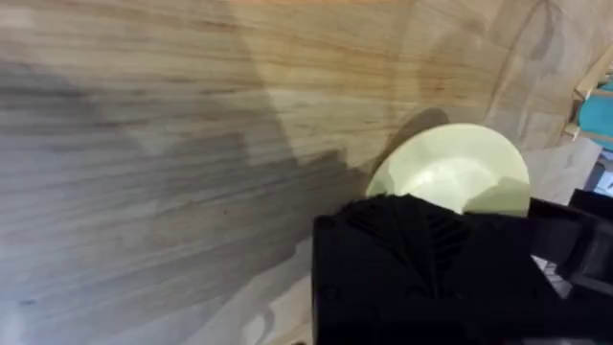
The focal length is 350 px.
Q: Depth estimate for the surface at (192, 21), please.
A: ~10.4 cm
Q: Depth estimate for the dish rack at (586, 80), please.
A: ~45.2 cm
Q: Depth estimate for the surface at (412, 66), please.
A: ~18.8 cm
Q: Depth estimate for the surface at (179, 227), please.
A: ~12.7 cm
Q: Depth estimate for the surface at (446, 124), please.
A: ~24.1 cm
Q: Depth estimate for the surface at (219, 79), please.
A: ~11.6 cm
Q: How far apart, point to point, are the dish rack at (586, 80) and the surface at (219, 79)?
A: ~52.6 cm
